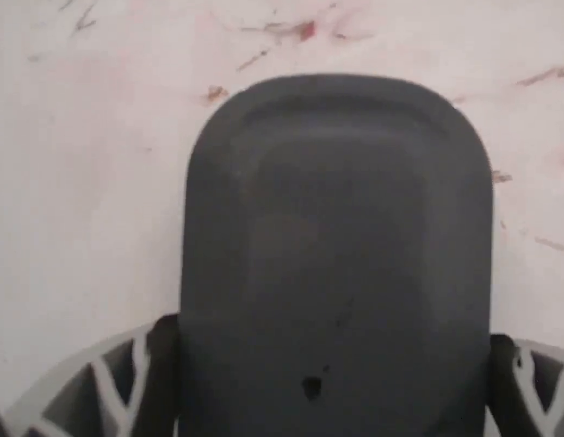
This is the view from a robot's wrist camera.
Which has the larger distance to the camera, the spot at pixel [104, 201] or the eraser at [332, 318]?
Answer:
spot at pixel [104, 201]
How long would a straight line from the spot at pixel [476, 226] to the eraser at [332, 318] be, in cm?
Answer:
3.2
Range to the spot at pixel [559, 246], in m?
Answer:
0.114
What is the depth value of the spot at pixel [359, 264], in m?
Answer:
0.093
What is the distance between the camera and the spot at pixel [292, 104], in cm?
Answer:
9.5
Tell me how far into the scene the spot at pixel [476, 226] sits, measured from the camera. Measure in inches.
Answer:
3.7
